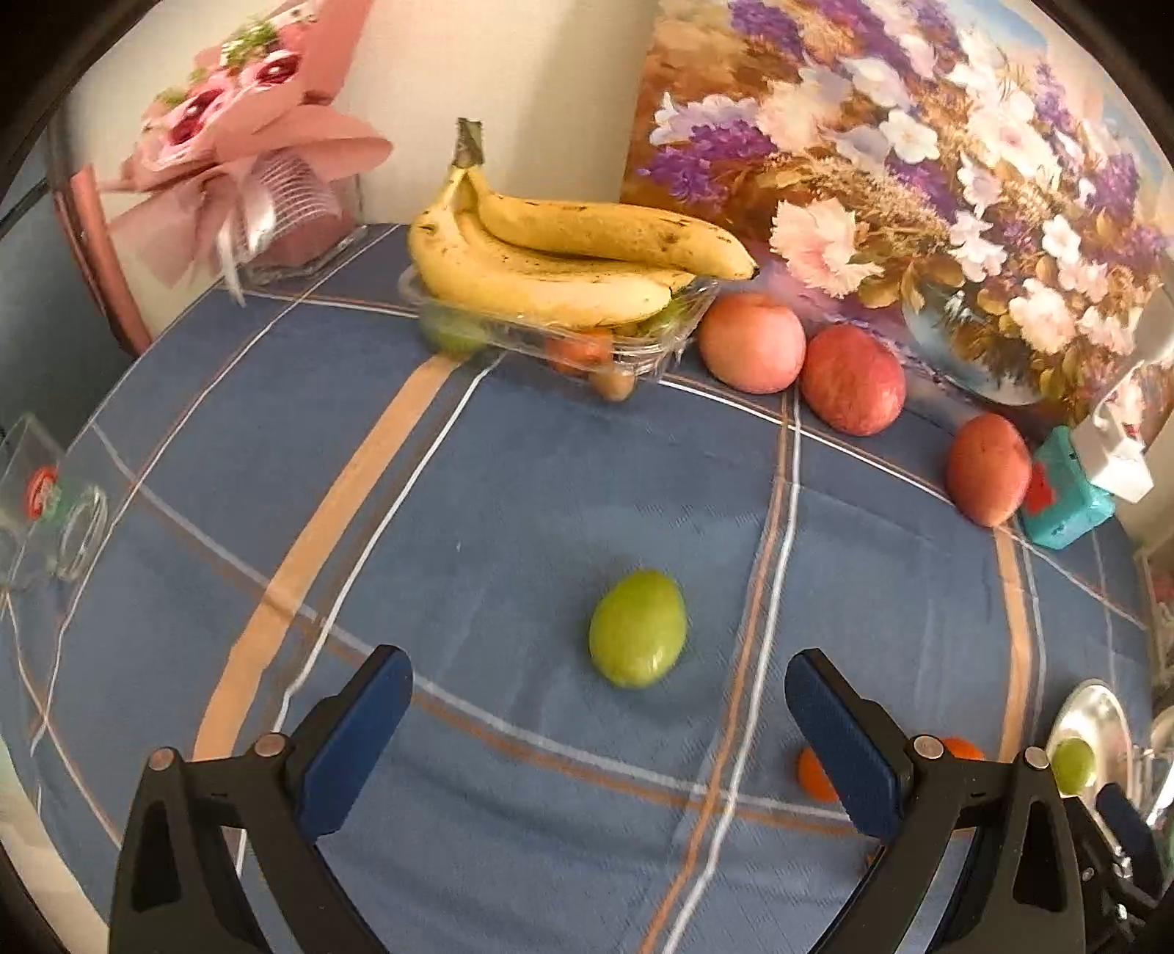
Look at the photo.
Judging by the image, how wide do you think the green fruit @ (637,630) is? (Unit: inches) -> approximately 1.9 in
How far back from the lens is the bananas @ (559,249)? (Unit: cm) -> approximately 24.2 cm
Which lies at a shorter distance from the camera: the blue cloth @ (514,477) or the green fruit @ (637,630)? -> the green fruit
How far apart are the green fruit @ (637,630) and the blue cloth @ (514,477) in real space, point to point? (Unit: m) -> approximately 0.109 m
